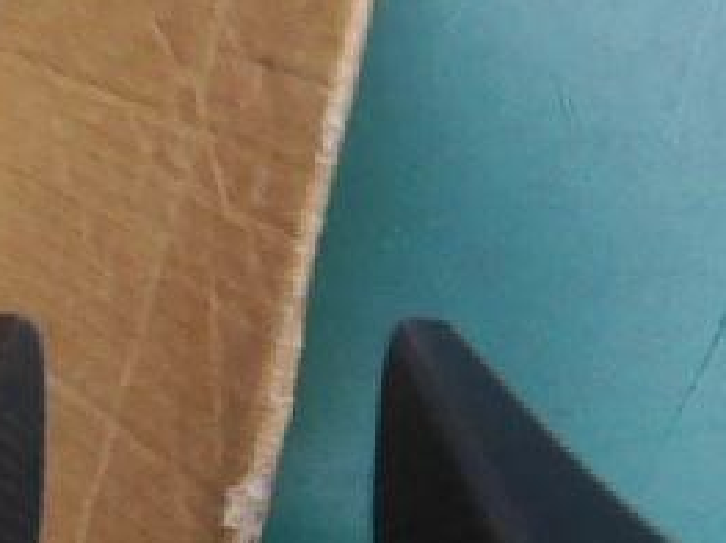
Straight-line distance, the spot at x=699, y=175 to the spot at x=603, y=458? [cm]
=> 5.9
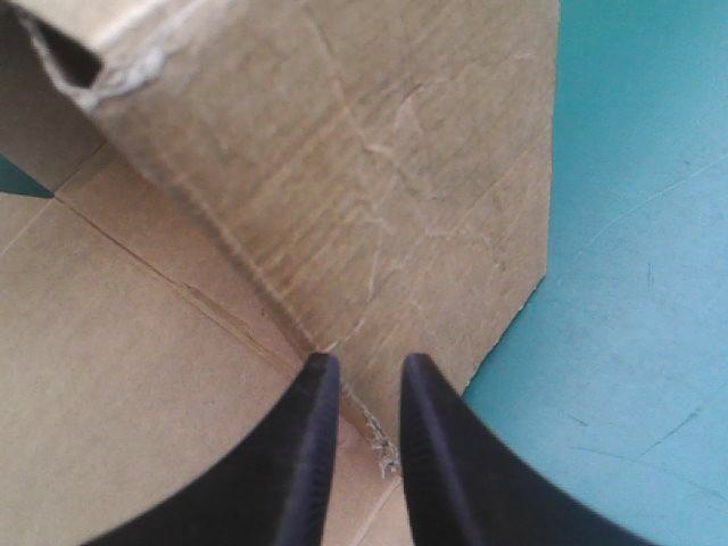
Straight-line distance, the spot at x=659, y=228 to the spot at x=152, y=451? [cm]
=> 24.0
